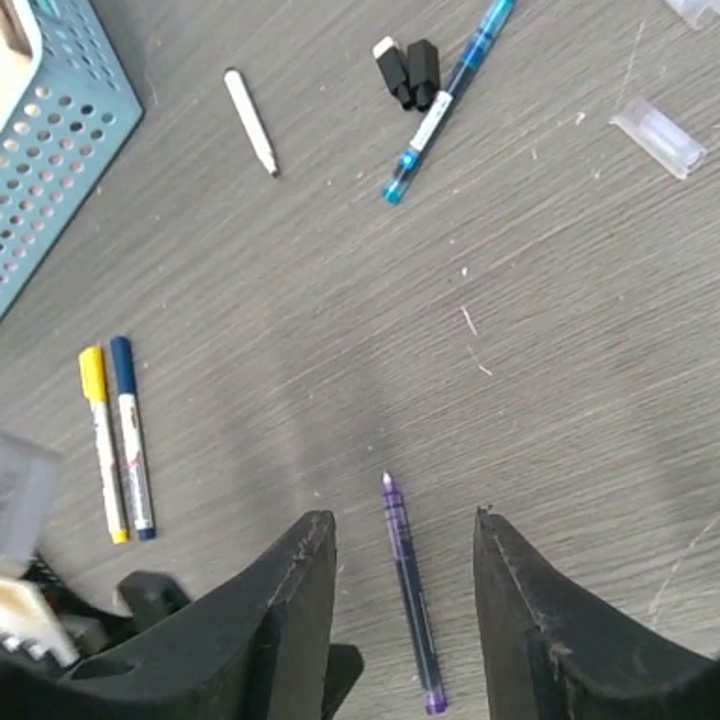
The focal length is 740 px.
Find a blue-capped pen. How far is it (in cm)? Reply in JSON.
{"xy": [122, 348], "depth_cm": 50.3}
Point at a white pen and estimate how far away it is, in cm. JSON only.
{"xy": [234, 81], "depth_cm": 45.1}
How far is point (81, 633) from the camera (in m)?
0.232
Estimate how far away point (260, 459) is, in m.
0.435
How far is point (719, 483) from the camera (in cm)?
29.3
